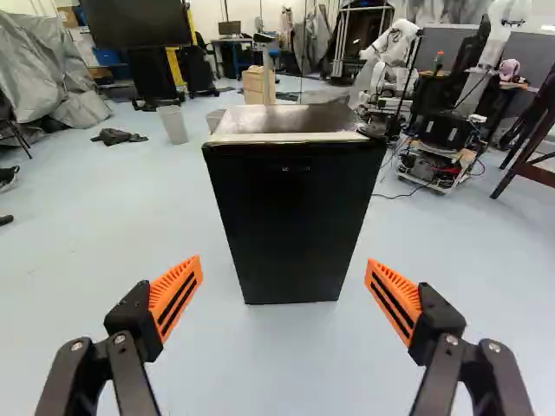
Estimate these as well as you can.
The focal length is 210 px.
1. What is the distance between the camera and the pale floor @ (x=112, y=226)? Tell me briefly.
In this image, the depth of the pale floor @ (x=112, y=226) is roughly 143.9 centimeters.
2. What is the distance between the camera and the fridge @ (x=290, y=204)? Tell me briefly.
In this image, the depth of the fridge @ (x=290, y=204) is roughly 62.4 centimeters.
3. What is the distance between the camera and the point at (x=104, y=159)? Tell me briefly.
In this image, the depth of the point at (x=104, y=159) is roughly 228.6 centimeters.
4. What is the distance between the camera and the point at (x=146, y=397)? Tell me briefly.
In this image, the depth of the point at (x=146, y=397) is roughly 7.8 centimeters.
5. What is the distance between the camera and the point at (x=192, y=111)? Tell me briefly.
In this image, the depth of the point at (x=192, y=111) is roughly 378.3 centimeters.
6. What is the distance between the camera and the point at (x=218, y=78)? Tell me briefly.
In this image, the depth of the point at (x=218, y=78) is roughly 645.0 centimeters.
